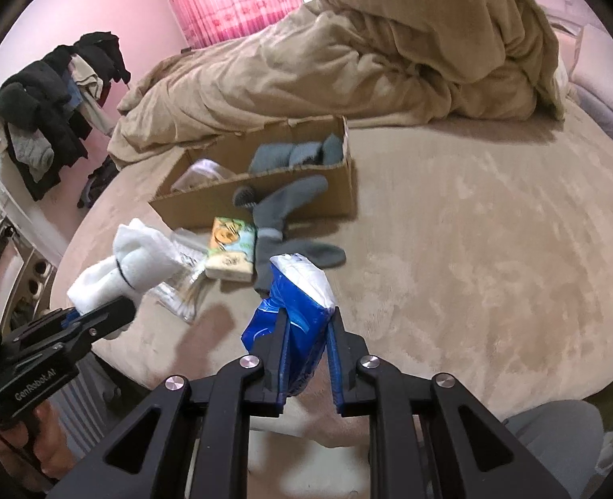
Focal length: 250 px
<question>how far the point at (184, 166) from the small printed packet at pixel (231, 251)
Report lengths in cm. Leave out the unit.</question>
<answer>20.4</answer>
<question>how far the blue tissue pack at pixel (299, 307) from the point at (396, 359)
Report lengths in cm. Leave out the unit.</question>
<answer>12.2</answer>
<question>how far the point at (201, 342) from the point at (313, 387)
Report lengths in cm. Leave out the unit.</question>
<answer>12.3</answer>
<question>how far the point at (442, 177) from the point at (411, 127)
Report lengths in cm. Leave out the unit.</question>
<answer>15.3</answer>
